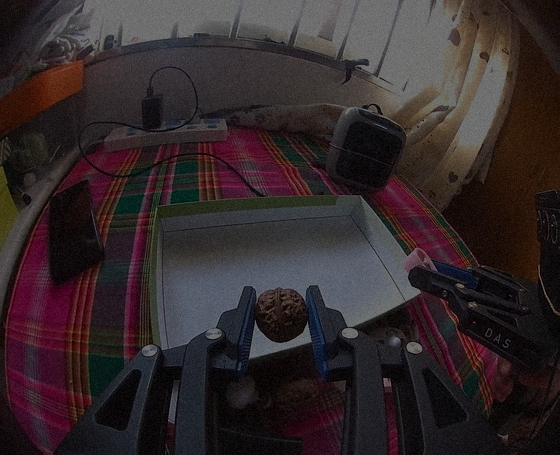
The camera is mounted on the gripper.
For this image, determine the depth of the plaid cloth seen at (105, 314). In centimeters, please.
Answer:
12.9 cm.
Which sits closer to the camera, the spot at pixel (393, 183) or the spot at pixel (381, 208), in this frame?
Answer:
The spot at pixel (381, 208).
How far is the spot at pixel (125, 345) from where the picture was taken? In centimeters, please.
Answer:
12.1 cm.
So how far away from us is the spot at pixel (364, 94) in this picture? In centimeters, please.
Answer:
49.3 cm.
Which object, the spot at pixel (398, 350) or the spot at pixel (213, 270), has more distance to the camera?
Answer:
The spot at pixel (213, 270).
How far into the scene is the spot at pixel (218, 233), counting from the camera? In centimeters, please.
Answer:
21.7 cm.
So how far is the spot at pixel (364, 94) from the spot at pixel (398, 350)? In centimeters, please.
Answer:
65.7 cm.
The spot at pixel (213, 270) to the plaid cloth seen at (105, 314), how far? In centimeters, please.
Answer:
11.2 cm.
